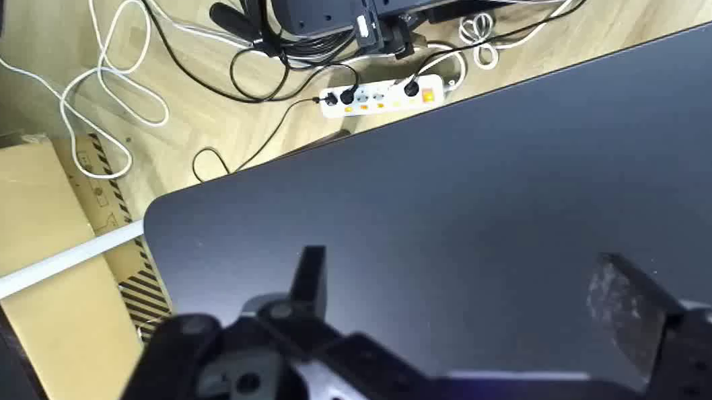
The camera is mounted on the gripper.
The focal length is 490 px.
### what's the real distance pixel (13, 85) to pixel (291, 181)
~1701 millimeters

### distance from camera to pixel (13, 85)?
~1795 millimeters

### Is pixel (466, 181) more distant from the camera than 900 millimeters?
no

